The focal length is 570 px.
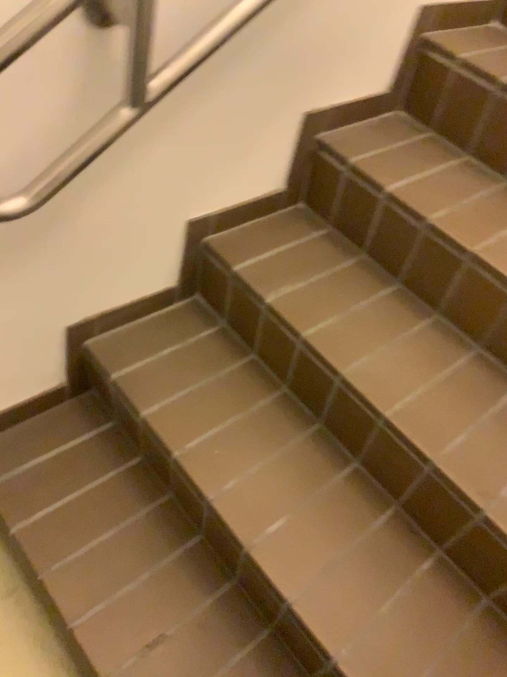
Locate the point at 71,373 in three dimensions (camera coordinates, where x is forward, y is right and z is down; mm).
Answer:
(1220, -389, 89)

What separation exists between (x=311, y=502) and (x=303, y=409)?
0.20 meters

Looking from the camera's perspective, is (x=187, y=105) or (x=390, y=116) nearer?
(x=187, y=105)

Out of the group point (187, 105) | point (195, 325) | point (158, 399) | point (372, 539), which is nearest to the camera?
point (187, 105)

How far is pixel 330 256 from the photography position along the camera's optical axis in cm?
126

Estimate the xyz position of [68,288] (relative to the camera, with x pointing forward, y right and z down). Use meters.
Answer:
(1.05, -0.34, -0.08)

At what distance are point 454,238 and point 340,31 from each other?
438 mm

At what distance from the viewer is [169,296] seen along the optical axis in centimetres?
128

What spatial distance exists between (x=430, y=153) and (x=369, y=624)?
974 millimetres

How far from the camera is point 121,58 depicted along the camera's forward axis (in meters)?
0.80

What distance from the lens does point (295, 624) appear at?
3.01 ft

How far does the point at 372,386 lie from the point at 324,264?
0.33 meters

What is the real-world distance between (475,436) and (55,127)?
0.84 meters

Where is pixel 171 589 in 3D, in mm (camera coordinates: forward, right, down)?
(1058, -151, 481)

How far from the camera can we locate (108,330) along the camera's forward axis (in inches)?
47.7

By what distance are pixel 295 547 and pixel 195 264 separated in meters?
0.61

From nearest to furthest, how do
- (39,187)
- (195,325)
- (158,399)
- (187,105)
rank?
1. (39,187)
2. (187,105)
3. (158,399)
4. (195,325)

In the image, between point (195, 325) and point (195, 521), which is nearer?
point (195, 521)

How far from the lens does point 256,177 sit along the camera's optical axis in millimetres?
1187

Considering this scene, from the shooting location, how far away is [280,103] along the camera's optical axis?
109 centimetres

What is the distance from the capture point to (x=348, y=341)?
3.56 ft

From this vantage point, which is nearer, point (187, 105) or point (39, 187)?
point (39, 187)

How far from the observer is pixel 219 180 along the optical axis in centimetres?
112
